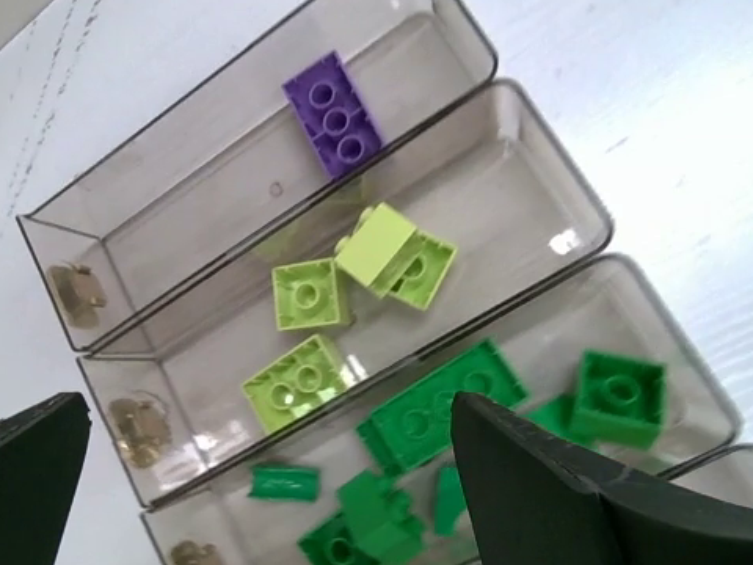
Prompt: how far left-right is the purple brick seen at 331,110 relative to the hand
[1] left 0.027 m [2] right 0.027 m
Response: 2

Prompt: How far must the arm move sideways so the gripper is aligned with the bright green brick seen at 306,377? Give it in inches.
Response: Right 0.6 in.

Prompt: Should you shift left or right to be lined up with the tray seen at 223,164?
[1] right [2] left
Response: 2

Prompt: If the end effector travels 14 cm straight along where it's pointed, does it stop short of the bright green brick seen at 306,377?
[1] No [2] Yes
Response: 1

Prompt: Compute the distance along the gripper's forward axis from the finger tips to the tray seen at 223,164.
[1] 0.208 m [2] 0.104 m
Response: 1

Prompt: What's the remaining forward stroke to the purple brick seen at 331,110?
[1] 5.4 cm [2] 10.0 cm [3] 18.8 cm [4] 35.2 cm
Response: 3

